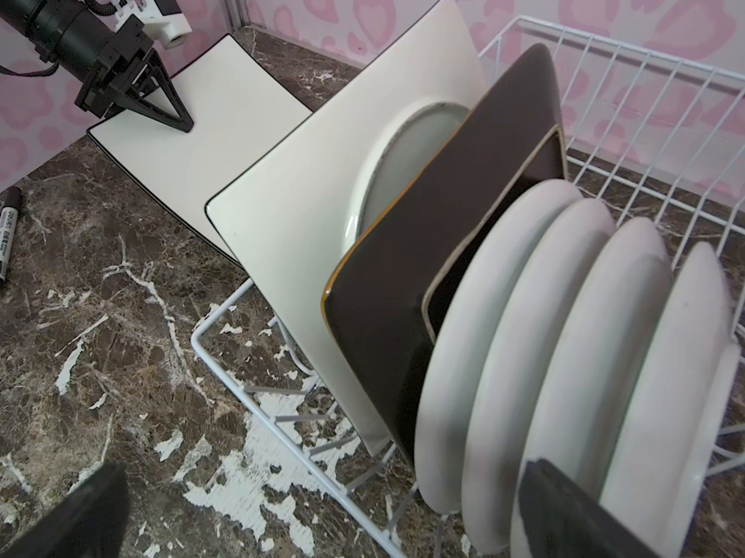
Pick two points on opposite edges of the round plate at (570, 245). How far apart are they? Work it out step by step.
Physical size ≈ 16.3 cm
Edges: (468, 535), (581, 200)
Size in the image = √((581 - 468)² + (535 - 200)²) = 354 px
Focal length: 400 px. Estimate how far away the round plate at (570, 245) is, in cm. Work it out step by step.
Depth = focal length × physical size / size in the image = 400 × 16.3 / 354 = 18.4 cm
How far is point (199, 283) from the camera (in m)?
0.415
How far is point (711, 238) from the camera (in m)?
0.388
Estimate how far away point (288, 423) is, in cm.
33.1
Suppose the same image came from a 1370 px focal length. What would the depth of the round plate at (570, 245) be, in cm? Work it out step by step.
Depth = focal length × physical size / size in the image = 1370 × 16.3 / 354 = 63.1 cm
